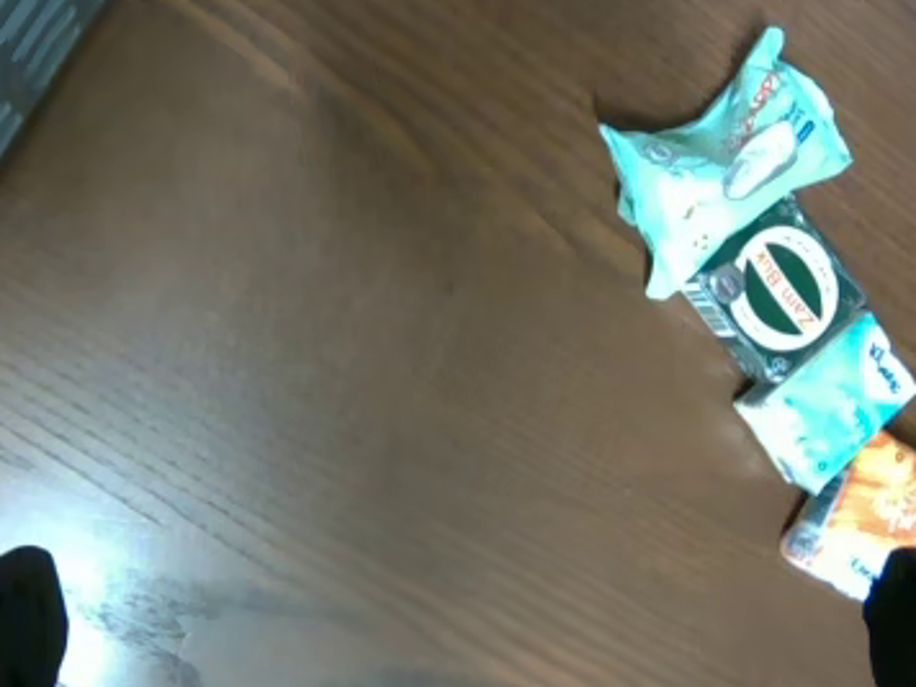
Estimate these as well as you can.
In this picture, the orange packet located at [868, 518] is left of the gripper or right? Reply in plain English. In the photo, the orange packet located at [868, 518] is found to the right of the gripper.
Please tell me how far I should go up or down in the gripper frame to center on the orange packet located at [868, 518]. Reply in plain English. The up/down move of the end effector in its own frame that lines it up with the orange packet located at [868, 518] is 18.5 centimeters down.
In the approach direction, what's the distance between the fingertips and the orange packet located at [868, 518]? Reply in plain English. The gripper's remaining advance to be level with the orange packet located at [868, 518] is 22.9 centimeters.
